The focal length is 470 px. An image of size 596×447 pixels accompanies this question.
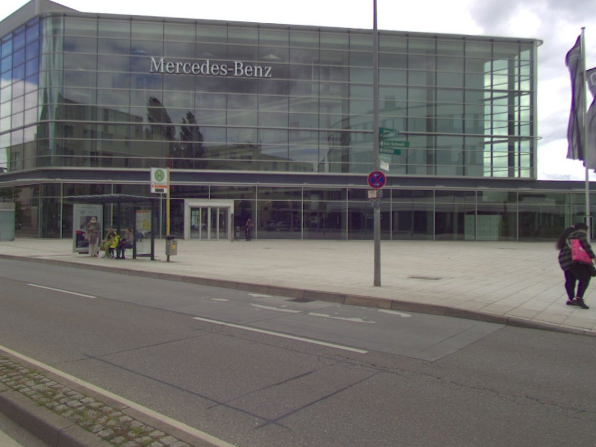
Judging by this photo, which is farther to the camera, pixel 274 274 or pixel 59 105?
pixel 59 105

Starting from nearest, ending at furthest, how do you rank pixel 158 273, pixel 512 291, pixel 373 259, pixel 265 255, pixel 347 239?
pixel 512 291 < pixel 158 273 < pixel 373 259 < pixel 265 255 < pixel 347 239

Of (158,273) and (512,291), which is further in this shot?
(158,273)

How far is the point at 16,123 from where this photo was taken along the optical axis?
35531 mm

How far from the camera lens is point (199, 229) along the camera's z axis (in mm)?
37247

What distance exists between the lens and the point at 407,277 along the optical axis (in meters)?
11.2

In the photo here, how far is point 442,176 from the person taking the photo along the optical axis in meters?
39.4

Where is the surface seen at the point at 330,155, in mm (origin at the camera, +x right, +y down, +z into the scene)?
(2434, -5086, 36939)

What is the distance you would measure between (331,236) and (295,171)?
6.40 m

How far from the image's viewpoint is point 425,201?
195 ft

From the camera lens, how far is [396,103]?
198 ft

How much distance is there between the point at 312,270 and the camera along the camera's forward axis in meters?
12.5

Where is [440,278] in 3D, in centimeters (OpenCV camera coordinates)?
(318, 120, 1113)

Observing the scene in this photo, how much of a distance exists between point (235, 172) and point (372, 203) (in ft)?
99.3

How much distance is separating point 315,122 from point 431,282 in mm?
27593

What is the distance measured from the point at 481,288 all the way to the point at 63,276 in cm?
936

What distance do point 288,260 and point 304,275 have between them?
4774 mm

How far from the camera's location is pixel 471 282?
10822 millimetres

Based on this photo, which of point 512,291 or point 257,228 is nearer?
point 512,291

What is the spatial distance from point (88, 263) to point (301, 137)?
23.8 meters

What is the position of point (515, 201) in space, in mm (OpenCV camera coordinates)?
(25928, -2555, 59973)

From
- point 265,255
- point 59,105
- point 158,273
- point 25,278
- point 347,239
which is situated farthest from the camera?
point 59,105

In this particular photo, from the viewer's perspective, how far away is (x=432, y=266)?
1424 cm
